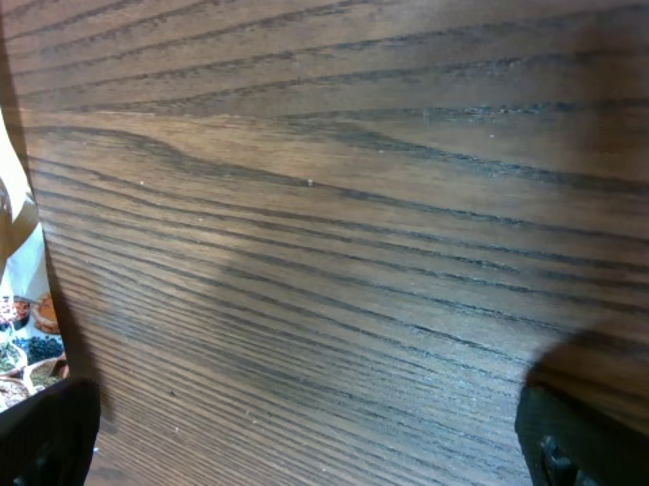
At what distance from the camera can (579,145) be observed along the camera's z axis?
0.260 feet

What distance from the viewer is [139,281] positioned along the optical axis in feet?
0.48

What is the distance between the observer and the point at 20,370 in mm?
163

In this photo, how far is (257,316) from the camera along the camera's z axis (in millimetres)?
129

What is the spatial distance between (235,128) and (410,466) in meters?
0.10

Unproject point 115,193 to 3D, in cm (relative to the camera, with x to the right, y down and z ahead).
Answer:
(-6.7, -1.6, 13.9)

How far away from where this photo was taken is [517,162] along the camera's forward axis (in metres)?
0.09

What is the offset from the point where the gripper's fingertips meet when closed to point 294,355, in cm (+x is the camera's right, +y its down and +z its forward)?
(-0.6, -0.2, 3.2)

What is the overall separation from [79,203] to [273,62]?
0.304ft

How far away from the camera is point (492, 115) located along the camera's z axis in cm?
8.4

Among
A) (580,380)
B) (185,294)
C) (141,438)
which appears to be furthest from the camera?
(141,438)

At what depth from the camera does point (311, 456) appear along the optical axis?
0.14 m

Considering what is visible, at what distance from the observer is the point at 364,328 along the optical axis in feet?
0.37

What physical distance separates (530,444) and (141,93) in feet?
0.42

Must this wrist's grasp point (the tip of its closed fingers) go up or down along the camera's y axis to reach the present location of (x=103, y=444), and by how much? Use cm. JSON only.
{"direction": "down", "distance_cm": 6.0}

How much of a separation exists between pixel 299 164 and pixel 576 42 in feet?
0.20

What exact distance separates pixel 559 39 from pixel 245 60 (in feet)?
0.21

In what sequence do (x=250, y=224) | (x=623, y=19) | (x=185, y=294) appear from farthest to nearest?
(x=185, y=294)
(x=250, y=224)
(x=623, y=19)

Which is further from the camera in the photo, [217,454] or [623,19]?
[217,454]

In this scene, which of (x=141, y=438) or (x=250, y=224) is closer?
(x=250, y=224)

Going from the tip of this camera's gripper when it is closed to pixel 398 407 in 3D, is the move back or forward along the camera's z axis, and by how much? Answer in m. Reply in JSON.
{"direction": "forward", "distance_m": 0.021}

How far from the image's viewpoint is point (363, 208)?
102 mm

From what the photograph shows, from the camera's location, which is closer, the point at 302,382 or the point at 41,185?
the point at 302,382

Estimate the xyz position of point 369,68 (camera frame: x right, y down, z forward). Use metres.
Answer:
(0.009, -0.036, 0.091)

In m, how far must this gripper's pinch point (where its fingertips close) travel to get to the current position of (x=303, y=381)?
0.03

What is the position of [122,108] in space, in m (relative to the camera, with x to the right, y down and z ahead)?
(-0.059, -0.039, 0.126)
